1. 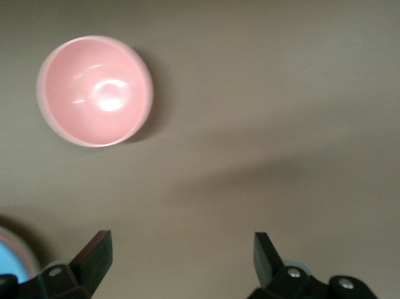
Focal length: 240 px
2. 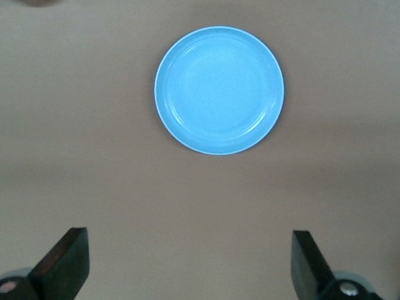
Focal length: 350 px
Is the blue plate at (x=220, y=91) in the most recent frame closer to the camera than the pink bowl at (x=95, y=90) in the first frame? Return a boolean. False
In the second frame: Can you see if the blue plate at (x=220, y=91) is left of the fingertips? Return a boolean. False
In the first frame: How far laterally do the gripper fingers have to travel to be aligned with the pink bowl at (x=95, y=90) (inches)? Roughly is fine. 5 inches left.
